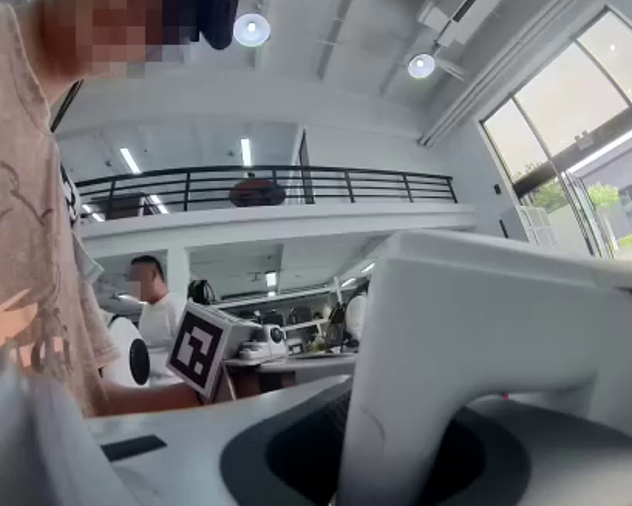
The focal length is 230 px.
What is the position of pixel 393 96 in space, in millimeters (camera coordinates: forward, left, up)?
(3950, -1374, 3154)

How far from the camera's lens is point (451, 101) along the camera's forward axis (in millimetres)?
3371

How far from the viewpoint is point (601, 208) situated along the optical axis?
1.60 metres

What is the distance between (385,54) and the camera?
3211 mm

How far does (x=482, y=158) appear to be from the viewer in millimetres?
3117

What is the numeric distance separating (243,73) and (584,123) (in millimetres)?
5580

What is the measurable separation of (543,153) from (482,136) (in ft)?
3.59

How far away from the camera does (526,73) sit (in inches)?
83.10

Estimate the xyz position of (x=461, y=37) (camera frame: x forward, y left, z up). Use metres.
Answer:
(2.214, -1.879, 3.239)

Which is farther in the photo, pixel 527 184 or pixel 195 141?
pixel 195 141

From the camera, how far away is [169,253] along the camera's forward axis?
2531 mm

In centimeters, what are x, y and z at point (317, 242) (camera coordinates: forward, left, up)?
(329.0, -1.8, 15.0)

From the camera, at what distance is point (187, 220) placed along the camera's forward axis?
270.9cm

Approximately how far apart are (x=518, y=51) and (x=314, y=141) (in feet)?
11.84

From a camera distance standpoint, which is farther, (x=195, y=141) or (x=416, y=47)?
(x=195, y=141)

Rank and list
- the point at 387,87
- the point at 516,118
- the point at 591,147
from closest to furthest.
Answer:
the point at 591,147
the point at 516,118
the point at 387,87

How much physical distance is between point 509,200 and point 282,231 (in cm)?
343.7

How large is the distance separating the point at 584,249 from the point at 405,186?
3.02 metres

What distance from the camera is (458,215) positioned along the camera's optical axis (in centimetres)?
340.0

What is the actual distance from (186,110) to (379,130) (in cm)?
337.0

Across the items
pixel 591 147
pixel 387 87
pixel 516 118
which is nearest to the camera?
pixel 591 147

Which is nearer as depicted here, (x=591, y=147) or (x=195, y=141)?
(x=591, y=147)

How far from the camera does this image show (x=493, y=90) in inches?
104.37
